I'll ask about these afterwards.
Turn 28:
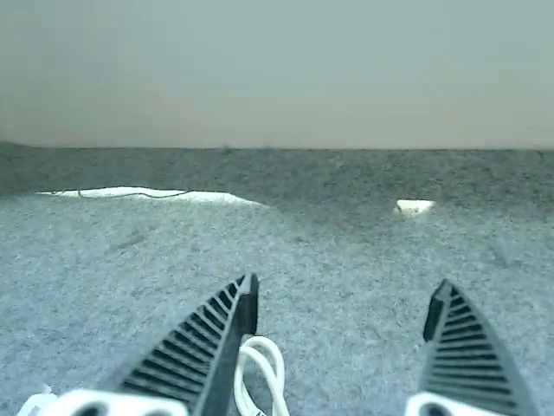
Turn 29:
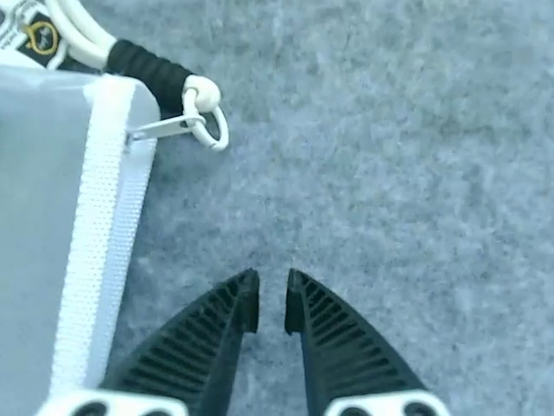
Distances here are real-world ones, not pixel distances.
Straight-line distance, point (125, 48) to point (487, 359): 160 mm.
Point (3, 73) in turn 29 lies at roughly 128 mm from the camera.
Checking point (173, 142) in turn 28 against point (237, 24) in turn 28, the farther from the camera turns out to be point (173, 142) in turn 28.
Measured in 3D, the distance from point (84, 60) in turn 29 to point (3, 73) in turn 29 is 25 mm.
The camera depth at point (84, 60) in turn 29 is 137 mm.
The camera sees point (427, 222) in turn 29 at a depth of 135 mm.
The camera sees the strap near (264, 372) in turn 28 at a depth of 249 mm.
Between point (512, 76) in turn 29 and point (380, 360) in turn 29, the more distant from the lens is point (512, 76) in turn 29.
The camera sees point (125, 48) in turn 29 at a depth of 135 mm.
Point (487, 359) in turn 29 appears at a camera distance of 128 mm.
